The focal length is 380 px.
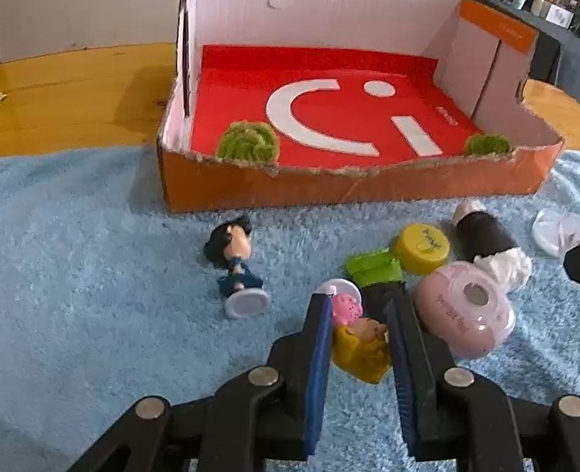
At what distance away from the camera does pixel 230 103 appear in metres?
0.306

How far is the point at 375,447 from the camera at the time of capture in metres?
0.135

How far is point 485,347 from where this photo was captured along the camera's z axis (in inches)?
5.92

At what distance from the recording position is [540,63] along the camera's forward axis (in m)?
0.719

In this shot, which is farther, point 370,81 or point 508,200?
point 370,81

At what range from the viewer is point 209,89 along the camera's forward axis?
0.320 m

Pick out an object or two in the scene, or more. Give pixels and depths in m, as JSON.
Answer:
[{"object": "blue towel", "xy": [50, 306], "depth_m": 0.165}, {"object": "yellow cap", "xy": [422, 248], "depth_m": 0.197}, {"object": "green-and-black packet", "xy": [377, 275], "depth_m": 0.185}, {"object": "pink round case", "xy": [461, 308], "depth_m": 0.157}, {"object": "wooden table", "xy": [50, 103], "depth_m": 0.307}, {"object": "black-and-white bottle", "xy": [486, 242], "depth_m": 0.198}]

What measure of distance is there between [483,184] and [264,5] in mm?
255

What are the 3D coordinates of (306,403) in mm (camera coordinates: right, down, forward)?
(2, 36, 75)

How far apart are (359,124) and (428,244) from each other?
14.2cm

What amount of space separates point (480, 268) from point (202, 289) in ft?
0.473

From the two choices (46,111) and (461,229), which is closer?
(461,229)

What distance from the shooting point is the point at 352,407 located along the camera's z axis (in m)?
0.148

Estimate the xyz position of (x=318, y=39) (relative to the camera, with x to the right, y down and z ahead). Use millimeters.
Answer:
(22, -194, 339)

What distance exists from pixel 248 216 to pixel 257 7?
220mm

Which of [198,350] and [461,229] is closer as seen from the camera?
[198,350]

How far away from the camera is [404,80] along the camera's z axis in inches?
14.62

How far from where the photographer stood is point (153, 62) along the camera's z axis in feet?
1.234
